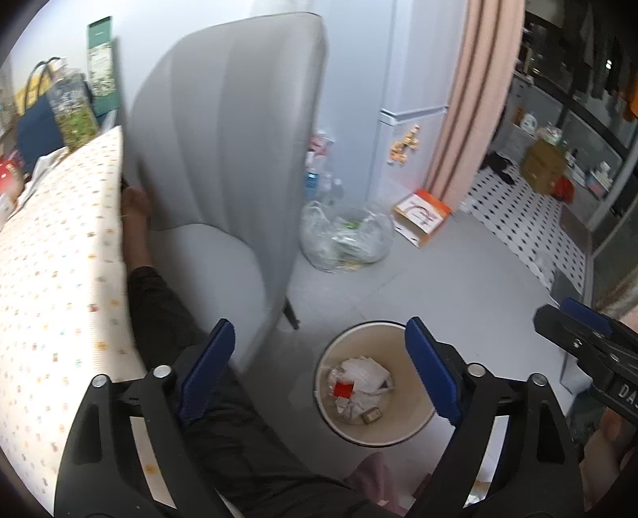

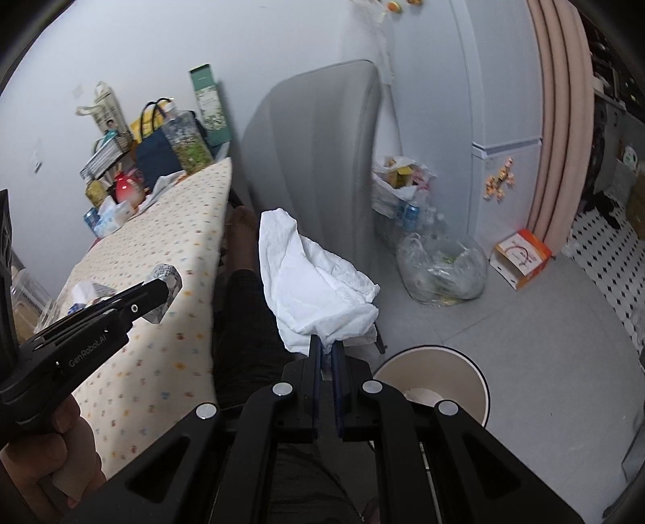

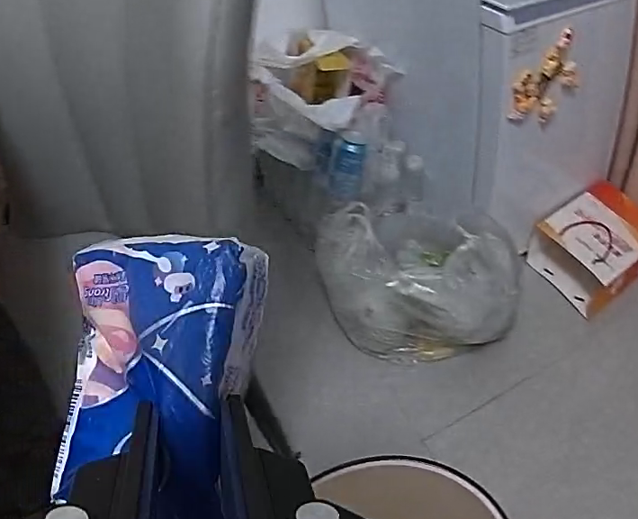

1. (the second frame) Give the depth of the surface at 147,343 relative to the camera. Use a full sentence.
The photo places the surface at 147,343 at a depth of 19.5 centimetres.
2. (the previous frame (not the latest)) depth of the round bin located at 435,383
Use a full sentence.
The round bin located at 435,383 appears at a camera distance of 52.7 centimetres.
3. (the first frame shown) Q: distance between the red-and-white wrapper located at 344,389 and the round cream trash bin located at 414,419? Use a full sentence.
The actual distance between the red-and-white wrapper located at 344,389 and the round cream trash bin located at 414,419 is close to 22.4 centimetres.
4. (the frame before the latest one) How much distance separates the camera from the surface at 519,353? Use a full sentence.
Measured from the camera, the surface at 519,353 is 67.6 centimetres away.
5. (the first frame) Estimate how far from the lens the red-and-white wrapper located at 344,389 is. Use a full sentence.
The red-and-white wrapper located at 344,389 is at a depth of 56.6 centimetres.
